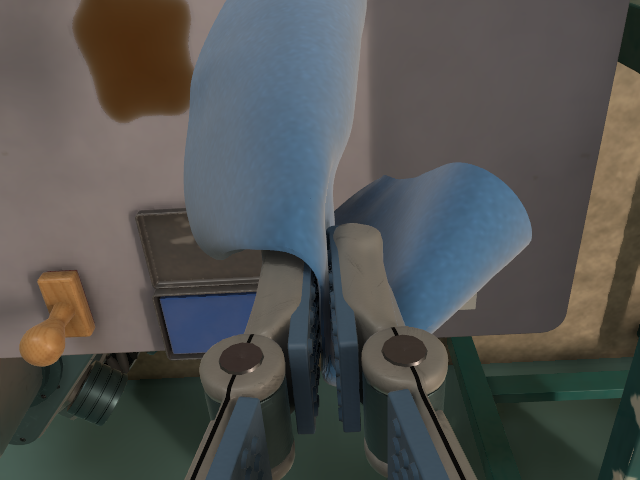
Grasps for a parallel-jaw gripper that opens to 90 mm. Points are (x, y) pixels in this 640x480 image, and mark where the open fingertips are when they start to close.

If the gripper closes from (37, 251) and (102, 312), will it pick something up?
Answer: No

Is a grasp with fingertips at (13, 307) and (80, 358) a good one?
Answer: Yes

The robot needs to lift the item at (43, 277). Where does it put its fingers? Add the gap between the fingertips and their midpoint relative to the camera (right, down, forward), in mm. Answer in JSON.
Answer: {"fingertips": [[22, 299], [70, 362]], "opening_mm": 67, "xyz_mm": [-215, 73, 455]}

